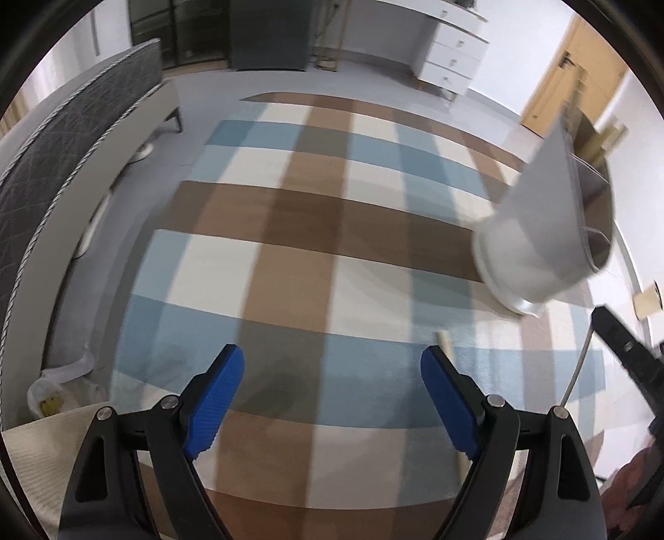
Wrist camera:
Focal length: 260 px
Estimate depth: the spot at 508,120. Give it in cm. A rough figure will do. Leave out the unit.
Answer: 147
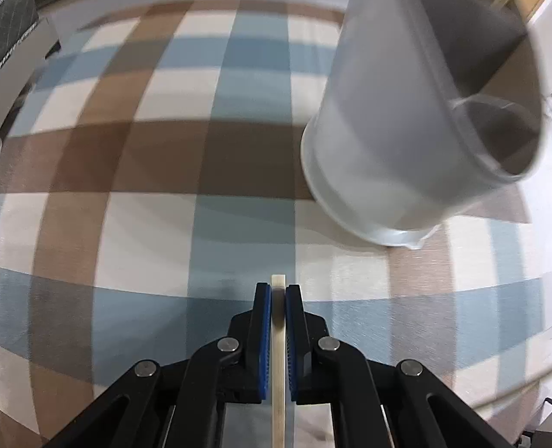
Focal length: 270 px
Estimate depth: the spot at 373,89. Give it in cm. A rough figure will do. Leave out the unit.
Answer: 8
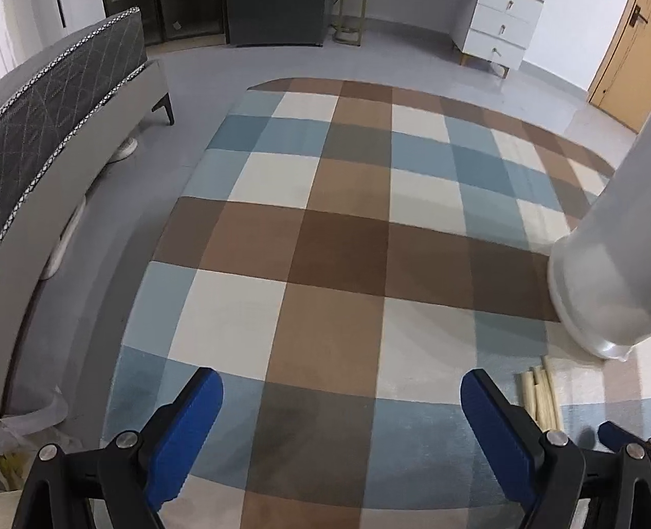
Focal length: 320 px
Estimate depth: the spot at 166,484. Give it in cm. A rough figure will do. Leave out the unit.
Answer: 6
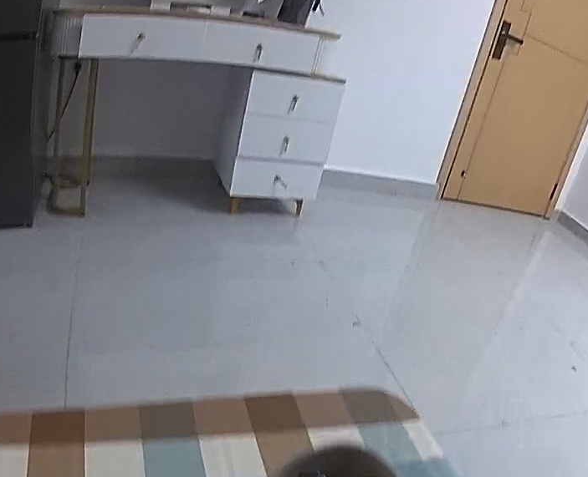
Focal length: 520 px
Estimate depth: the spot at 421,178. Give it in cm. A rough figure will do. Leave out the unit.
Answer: 263
